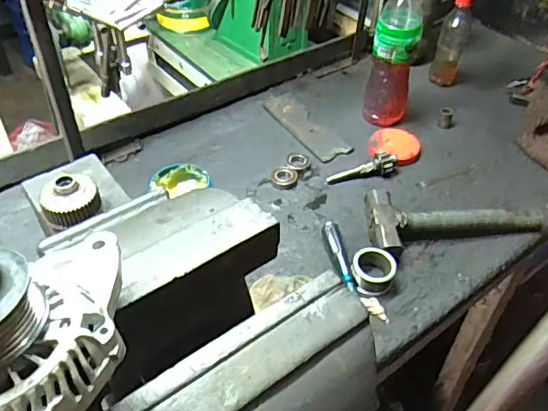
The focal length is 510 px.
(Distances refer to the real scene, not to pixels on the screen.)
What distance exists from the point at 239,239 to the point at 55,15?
0.782 meters

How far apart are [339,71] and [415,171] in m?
0.299

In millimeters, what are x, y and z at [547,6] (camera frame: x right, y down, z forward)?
(538, -393, 1014)

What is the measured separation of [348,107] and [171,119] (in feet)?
1.084

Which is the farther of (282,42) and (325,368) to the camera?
(282,42)

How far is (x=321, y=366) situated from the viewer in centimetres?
36.0

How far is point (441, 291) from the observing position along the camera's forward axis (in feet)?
2.325

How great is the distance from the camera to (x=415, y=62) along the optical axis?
1039mm

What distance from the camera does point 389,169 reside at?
83.1 cm

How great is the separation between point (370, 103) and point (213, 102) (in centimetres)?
28.9

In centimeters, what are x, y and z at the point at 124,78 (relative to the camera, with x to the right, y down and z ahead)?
(-43.8, -37.2, 150.5)

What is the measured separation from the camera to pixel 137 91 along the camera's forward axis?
1.542 metres

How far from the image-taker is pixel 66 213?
1.857ft

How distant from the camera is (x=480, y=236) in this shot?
766 millimetres

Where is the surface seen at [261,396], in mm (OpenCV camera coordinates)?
(-9, 127, 341)

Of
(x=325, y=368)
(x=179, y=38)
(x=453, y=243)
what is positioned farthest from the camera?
(x=179, y=38)

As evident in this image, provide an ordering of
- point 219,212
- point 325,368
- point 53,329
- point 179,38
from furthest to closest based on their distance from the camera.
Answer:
point 179,38 > point 219,212 > point 325,368 > point 53,329

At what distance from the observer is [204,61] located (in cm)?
119.3

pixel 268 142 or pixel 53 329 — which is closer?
pixel 53 329

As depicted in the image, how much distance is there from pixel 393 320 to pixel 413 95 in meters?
0.487

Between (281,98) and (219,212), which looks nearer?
(219,212)

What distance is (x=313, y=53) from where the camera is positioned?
3.395 feet

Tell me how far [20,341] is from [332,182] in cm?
62.1
